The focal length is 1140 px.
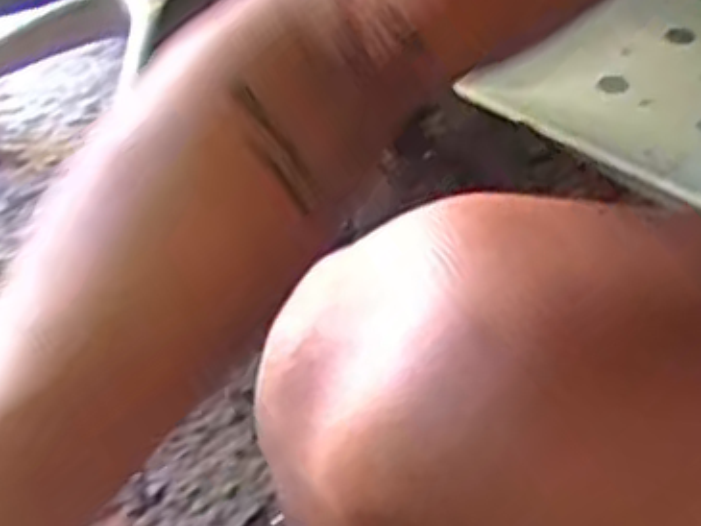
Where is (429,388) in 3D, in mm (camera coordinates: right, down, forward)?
(19, 30, 274)

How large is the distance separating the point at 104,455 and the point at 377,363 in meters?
0.111

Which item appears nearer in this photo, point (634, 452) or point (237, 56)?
point (634, 452)

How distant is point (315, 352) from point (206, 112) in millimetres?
102

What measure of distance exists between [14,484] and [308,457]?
0.094 meters

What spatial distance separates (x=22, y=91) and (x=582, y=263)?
3.398 ft

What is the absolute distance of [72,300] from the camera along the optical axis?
336 mm

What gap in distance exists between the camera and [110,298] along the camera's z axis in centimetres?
34.4

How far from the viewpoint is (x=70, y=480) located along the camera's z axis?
34.1cm

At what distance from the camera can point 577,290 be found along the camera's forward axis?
0.284m

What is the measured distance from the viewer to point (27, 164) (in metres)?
1.158

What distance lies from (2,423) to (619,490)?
0.557 ft

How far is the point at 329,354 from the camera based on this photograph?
0.294m

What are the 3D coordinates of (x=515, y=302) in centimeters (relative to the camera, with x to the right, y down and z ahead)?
(3.9, 0.9, 27.8)

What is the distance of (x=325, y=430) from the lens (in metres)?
0.288

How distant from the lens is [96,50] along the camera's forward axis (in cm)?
122.9

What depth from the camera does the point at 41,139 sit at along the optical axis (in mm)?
1181

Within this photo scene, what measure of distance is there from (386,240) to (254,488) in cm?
58.9

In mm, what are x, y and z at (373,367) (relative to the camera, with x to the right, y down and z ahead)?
(6, 26, 283)
